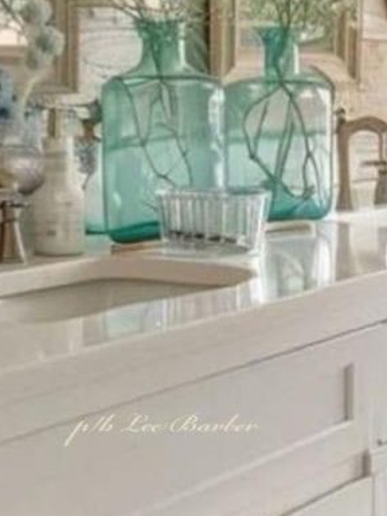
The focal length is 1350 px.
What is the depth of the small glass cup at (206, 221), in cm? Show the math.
Edge pixels: (158, 218), (267, 220)
True size ≈ 13.9 cm
Size in the image = √((267 - 158)² + (220 - 218)²) = 109 px
Depth = focal length · true size / size in the image = 1350 · 13.9 / 109 = 172.2 cm
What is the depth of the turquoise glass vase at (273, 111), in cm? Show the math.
Edge pixels: (280, 26), (279, 222)
True size ≈ 30.6 cm
Size in the image = √((280 - 279)² + (222 - 26)²) = 196 px
Depth = focal length · true size / size in the image = 1350 · 30.6 / 196 = 210.8 cm
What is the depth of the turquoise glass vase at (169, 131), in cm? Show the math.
Edge pixels: (158, 19), (156, 238)
True size ≈ 30.3 cm
Size in the image = √((158 - 156)² + (238 - 19)²) = 219 px
Depth = focal length · true size / size in the image = 1350 · 30.3 / 219 = 186.8 cm
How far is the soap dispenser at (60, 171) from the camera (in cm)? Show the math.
Edge pixels: (56, 105), (60, 257)
True size ≈ 19.4 cm
Size in the image = √((60 - 56)² + (257 - 105)²) = 152 px
Depth = focal length · true size / size in the image = 1350 · 19.4 / 152 = 172.3 cm
